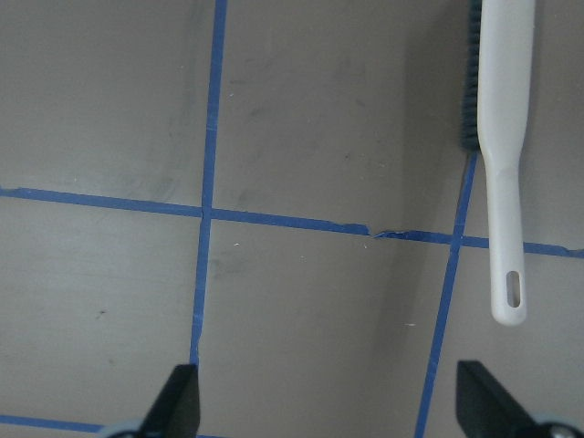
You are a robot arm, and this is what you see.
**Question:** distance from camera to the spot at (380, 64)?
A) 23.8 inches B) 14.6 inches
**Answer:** B)

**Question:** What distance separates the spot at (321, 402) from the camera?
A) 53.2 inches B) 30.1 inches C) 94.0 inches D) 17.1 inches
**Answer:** D)

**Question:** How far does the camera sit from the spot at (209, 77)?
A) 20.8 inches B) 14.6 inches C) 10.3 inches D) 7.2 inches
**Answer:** B)

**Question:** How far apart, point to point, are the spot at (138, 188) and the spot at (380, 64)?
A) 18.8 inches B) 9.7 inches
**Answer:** B)

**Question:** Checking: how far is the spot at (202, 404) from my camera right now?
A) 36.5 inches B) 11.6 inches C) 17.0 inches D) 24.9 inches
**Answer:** C)

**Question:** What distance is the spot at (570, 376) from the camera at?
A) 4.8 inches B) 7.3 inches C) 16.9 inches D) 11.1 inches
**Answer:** C)

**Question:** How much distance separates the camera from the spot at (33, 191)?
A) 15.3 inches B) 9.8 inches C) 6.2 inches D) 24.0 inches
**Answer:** A)

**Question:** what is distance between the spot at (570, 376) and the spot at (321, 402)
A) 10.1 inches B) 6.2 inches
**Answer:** A)

